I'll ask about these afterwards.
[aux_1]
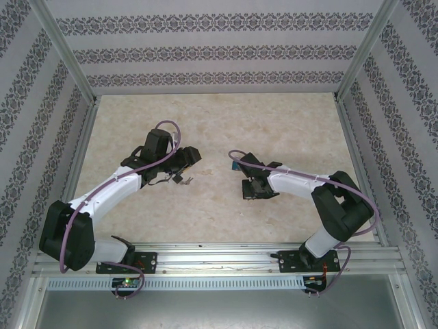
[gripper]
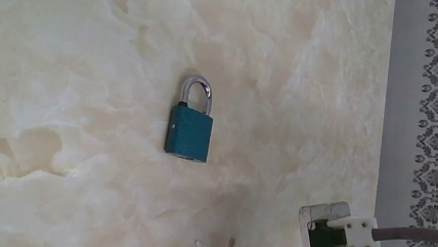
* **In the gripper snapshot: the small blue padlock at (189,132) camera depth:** 29.0 cm.
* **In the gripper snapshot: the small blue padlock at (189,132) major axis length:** 6.5 cm.
